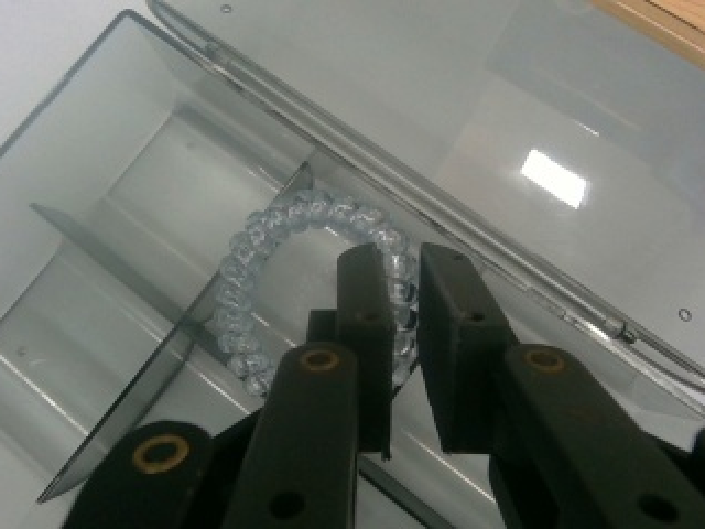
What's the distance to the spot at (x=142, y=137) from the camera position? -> 16.6 cm from the camera.
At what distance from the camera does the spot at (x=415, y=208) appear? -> 11.7 cm.
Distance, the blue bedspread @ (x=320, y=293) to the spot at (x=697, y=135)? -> I don't see a blue bedspread.
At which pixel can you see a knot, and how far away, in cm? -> I'd need a view that shows the knot, and this one doesn't.
